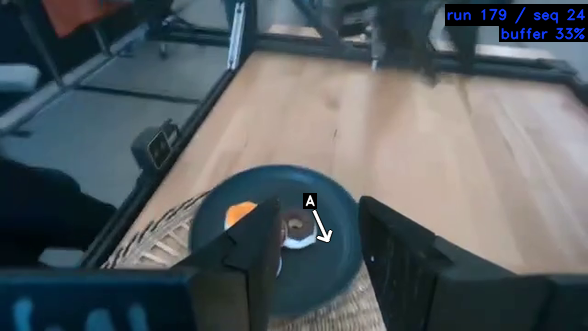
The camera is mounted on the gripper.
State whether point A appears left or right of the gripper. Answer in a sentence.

Aligning the TCP with point A requires a shift to the right.

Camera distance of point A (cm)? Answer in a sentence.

The distance from the camera to point A is 34.4 centimetres.

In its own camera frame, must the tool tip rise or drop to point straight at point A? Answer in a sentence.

The gripper, to aim squarely at point A, must move in the image down.

